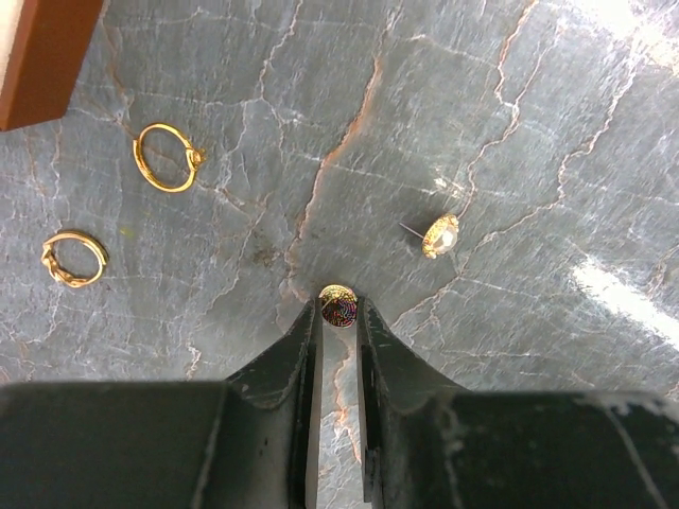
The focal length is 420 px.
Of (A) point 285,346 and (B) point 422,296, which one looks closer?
(A) point 285,346

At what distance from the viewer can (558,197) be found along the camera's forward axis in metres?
0.13

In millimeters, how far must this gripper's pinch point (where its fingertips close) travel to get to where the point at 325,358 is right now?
28

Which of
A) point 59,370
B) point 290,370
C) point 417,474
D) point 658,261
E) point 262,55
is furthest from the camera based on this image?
point 59,370

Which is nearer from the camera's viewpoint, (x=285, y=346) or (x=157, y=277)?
(x=285, y=346)

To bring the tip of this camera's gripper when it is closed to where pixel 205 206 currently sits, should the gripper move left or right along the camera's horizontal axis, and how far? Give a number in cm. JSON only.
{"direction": "left", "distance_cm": 4.4}

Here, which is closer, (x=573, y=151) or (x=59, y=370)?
(x=573, y=151)

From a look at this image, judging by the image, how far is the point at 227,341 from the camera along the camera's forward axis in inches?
6.38

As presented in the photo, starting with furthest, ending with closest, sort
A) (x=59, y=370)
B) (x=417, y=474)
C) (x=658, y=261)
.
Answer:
(x=59, y=370) > (x=658, y=261) > (x=417, y=474)

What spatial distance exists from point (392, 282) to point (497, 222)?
0.133 ft

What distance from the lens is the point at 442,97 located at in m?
0.12

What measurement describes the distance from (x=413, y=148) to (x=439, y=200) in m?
0.02

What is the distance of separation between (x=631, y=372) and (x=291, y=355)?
5.66 inches

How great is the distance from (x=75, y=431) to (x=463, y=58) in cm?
11.8

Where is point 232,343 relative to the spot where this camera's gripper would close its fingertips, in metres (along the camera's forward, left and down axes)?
(0.013, 0.042, 0.015)

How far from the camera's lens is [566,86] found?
0.12 m

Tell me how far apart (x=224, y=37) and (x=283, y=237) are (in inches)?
2.40

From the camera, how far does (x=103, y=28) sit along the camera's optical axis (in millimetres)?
112

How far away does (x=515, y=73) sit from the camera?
0.11 meters

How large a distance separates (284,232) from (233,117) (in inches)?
1.55

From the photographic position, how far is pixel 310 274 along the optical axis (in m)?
0.15

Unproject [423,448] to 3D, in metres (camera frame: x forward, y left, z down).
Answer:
(0.041, -0.008, 0.019)

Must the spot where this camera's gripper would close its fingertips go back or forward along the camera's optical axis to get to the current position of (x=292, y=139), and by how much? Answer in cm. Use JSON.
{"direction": "back", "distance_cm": 2.4}

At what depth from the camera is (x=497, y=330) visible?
0.507ft

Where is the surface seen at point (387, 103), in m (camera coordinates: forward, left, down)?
(0.119, -0.012, -0.044)

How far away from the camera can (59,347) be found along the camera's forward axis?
0.548 ft

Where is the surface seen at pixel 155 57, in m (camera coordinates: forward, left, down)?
(0.116, 0.053, -0.056)
